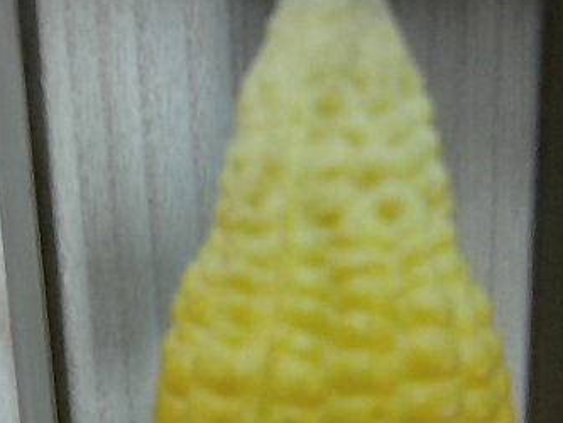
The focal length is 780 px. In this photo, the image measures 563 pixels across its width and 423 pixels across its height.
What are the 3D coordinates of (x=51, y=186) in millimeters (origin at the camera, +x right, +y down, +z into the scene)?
(-64, -7, 214)

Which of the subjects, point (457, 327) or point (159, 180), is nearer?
point (457, 327)

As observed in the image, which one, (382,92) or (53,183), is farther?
(53,183)

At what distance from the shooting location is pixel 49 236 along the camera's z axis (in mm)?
216

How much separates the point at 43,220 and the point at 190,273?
11.3cm

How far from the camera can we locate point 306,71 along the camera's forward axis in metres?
0.114

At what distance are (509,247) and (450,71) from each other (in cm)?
5.5

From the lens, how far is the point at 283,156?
0.111 m

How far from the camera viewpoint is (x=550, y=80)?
0.226 meters

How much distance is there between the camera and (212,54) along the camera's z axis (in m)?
0.215

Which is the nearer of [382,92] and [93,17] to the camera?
[382,92]

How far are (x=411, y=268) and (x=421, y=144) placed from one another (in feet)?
0.063

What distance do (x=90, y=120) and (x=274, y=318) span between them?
125mm

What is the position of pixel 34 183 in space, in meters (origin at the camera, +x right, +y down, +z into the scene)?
(-0.067, -0.008, 0.211)

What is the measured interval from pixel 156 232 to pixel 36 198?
0.114 feet

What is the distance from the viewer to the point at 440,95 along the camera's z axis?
0.227m

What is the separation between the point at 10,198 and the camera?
18.2 centimetres

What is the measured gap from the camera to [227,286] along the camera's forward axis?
11.0cm

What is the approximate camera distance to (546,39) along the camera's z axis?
0.733ft

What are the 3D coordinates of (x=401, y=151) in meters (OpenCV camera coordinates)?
(0.017, -0.009, 0.115)
